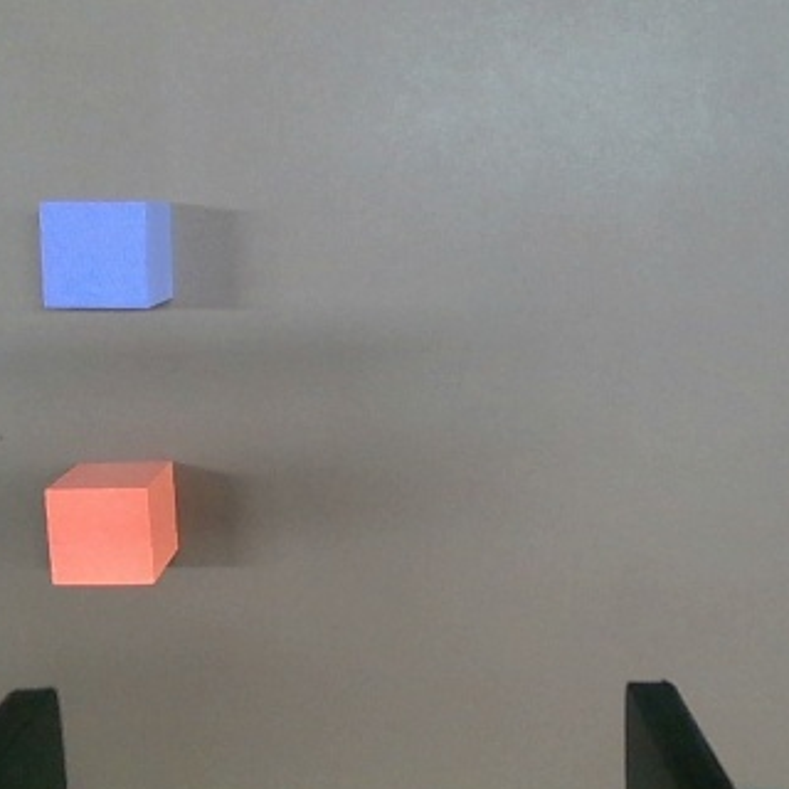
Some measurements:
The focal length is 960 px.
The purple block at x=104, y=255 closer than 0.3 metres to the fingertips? No
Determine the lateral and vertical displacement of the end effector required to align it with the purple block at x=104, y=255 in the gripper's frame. 0.156 metres to the left / 0.072 metres up
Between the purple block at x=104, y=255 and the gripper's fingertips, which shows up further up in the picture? The purple block at x=104, y=255
